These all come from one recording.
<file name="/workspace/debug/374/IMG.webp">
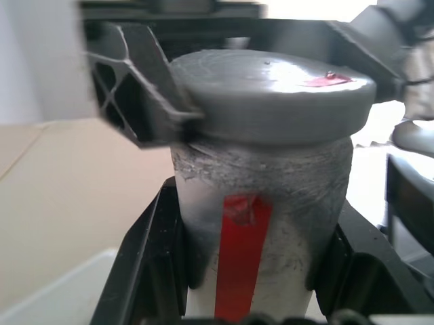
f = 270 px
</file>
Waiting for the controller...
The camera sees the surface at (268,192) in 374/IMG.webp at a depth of 5 cm.
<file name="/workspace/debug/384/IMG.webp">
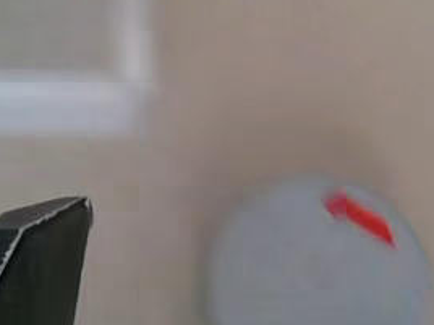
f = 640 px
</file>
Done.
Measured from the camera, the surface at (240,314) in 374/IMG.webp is 7 cm away.
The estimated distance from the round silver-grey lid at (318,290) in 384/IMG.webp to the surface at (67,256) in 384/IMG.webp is 7 cm.
